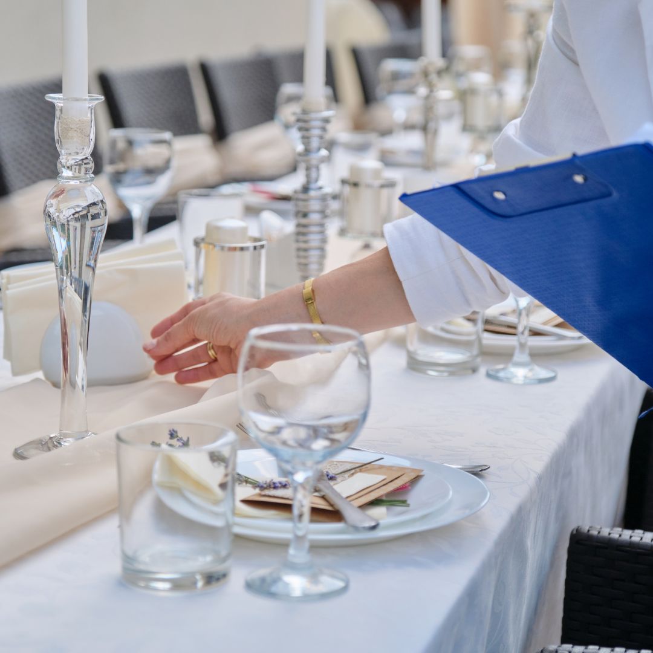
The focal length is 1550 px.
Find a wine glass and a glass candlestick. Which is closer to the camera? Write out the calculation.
Wine glass: at (302, 430), depth ≈ 93.9 cm
Glass candlestick: at (74, 259), depth ≈ 117.4 cm
Depths: 93.9 < 117.4
Closer to the camera: wine glass
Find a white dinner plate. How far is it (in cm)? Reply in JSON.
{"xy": [345, 536], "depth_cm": 101.9}
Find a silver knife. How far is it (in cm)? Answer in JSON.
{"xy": [535, 327], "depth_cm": 155.9}
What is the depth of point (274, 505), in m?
1.054
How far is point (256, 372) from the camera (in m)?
0.955
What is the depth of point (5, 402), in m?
1.287
